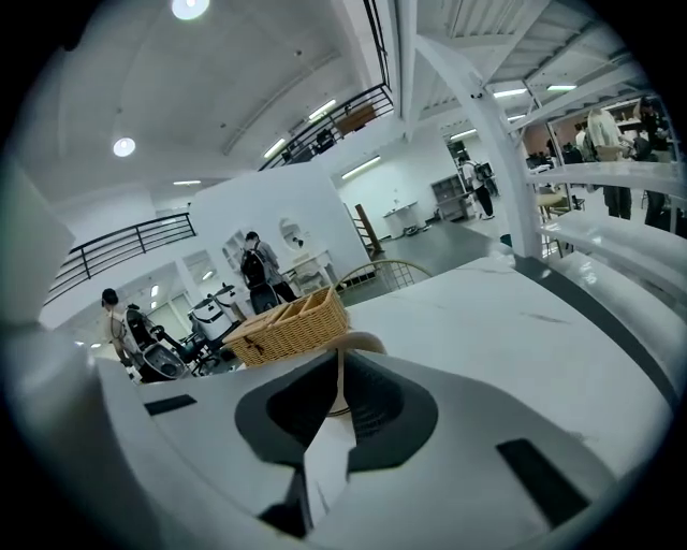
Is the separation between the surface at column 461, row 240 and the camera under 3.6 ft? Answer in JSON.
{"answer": false}

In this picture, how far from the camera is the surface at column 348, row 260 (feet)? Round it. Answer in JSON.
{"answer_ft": 9}

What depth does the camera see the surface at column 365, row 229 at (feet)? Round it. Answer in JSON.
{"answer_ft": 13}

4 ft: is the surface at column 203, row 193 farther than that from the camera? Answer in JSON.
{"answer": true}

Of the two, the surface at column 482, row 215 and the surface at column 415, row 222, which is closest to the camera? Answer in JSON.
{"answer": "surface at column 482, row 215"}

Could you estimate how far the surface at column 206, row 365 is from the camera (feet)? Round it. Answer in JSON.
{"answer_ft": 8}

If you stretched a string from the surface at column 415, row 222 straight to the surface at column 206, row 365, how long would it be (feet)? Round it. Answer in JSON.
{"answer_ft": 20}

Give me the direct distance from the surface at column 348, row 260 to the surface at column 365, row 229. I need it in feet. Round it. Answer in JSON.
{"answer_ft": 5}

